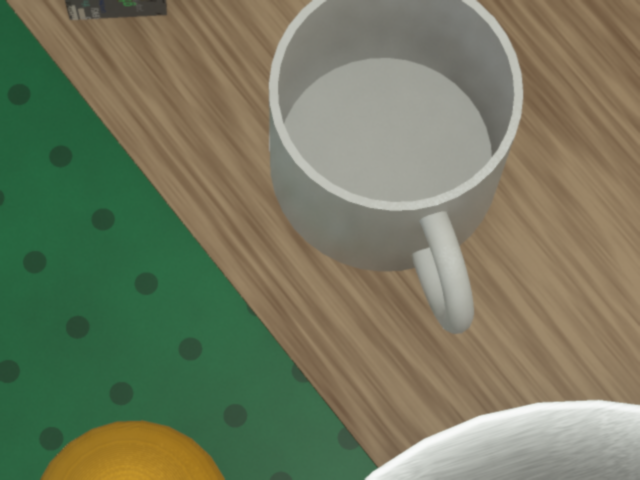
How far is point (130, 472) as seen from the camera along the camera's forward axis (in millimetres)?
638

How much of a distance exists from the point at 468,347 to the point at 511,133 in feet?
0.31

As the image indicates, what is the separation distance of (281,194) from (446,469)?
117mm

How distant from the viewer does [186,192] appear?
2.393 ft

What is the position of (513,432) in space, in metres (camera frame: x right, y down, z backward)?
(0.068, 0.068, -0.686)

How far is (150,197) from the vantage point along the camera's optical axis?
73.1 centimetres

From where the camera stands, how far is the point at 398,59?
29.22 inches

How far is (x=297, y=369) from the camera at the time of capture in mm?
713

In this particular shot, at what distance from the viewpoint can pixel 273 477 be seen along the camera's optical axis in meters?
0.70

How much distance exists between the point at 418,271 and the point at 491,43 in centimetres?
8.7

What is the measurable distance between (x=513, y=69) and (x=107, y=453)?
7.44 inches

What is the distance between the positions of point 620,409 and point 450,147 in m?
0.12

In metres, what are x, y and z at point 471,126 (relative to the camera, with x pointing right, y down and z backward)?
(0.057, -0.043, -0.735)

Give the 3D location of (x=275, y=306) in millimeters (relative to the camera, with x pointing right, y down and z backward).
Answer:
(-16, 25, -717)

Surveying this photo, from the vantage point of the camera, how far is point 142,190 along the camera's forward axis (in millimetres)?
732

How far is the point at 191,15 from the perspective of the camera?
2.460 ft

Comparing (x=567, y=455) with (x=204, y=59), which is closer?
(x=567, y=455)

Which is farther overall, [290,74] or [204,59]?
[204,59]

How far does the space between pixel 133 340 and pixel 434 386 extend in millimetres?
112

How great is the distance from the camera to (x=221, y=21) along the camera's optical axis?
74.9 cm
